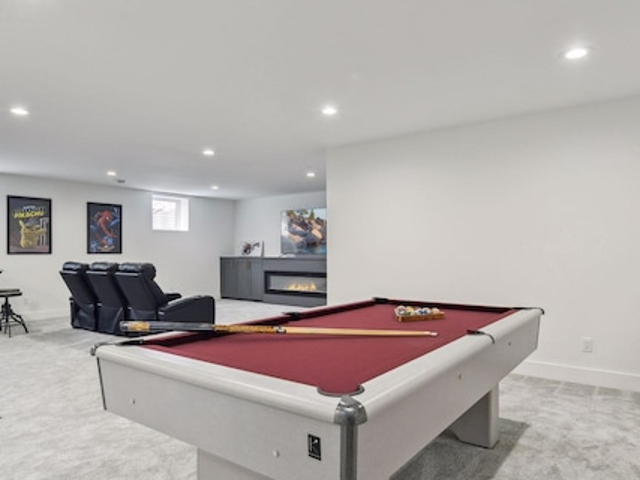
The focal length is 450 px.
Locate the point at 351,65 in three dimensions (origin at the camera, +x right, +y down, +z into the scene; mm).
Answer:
(211, -1144, 2980)

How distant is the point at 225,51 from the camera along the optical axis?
110 inches

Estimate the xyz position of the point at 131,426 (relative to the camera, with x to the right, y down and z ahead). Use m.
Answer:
(-1.20, 1.20, 2.85)

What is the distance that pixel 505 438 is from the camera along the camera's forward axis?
103 inches

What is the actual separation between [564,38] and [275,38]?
1659 millimetres

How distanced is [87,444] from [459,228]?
3497mm

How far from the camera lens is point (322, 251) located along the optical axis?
29.2ft

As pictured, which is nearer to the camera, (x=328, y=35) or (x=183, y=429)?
(x=183, y=429)

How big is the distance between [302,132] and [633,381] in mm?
3705

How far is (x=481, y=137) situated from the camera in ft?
14.0

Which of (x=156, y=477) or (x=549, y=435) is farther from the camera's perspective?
(x=549, y=435)

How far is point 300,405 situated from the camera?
1.08m

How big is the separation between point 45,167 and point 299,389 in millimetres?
6747

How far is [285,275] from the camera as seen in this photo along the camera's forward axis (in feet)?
29.7

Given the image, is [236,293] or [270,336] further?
[236,293]

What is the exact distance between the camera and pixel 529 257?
3.95 m

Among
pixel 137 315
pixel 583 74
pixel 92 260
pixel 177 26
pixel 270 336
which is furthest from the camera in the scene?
pixel 92 260

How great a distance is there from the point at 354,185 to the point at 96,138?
2.85 m

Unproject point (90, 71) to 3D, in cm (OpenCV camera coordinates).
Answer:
(-154, -113, 310)

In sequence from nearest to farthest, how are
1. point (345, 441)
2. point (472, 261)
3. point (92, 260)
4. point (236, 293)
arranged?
1. point (345, 441)
2. point (472, 261)
3. point (92, 260)
4. point (236, 293)

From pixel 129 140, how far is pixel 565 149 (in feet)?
14.4

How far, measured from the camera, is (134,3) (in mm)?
2261

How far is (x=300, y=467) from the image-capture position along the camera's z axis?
1107 millimetres
